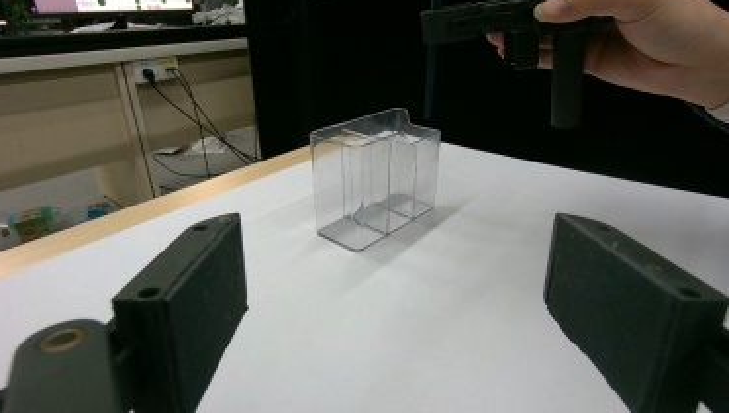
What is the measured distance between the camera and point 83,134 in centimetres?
142.2

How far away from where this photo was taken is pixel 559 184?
524 millimetres

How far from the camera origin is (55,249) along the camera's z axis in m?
0.424

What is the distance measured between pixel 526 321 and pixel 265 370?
0.605 ft

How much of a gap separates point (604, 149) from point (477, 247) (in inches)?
24.81

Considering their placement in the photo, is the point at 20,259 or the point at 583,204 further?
the point at 583,204

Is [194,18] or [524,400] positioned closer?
[524,400]

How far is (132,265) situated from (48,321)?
0.078 m

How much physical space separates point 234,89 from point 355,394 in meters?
1.766

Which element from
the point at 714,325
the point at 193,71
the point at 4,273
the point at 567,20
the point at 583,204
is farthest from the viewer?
the point at 193,71

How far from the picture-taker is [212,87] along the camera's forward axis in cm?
173.8

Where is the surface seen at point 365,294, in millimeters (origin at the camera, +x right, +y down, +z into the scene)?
(1, 69, 334)

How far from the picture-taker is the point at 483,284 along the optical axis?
0.345 metres

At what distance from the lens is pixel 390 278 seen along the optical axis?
13.86 inches

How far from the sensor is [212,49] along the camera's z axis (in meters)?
1.636

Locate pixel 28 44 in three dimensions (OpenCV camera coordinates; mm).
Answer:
(-721, -349, 905)

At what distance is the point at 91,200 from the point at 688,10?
222.1 cm

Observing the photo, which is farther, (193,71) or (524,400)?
(193,71)

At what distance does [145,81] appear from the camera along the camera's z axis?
153.6 cm

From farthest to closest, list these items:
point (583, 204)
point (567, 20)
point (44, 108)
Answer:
point (44, 108), point (583, 204), point (567, 20)

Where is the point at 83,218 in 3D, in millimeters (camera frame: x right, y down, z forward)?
(-1175, 50, 1761)

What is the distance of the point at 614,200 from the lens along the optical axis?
486 mm

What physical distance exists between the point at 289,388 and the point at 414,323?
0.099m
